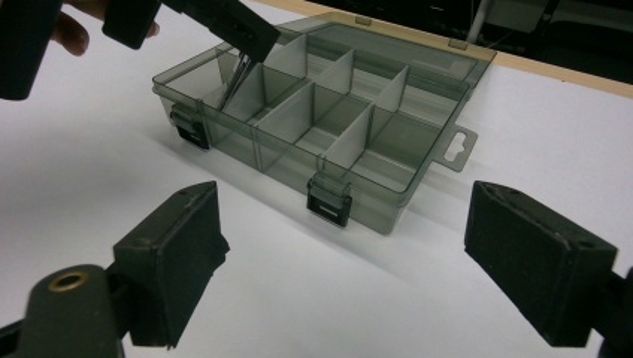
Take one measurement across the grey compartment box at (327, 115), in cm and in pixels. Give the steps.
Physical size ≈ 22.2 cm
Opposite edges: (161, 73), (471, 152)
Apparent size = √((471 − 161)² + (152 − 73)²) = 320 px
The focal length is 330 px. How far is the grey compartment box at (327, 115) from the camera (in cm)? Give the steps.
Distance from the camera = focal length × physical size / apparent size = 330 × 22.2 / 320 = 22.9 cm
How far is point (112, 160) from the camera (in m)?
0.233
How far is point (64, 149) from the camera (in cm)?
23.9
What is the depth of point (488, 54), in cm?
34.6
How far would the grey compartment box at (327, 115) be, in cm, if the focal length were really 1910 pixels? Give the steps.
Distance from the camera = focal length × physical size / apparent size = 1910 × 22.2 / 320 = 132.5 cm
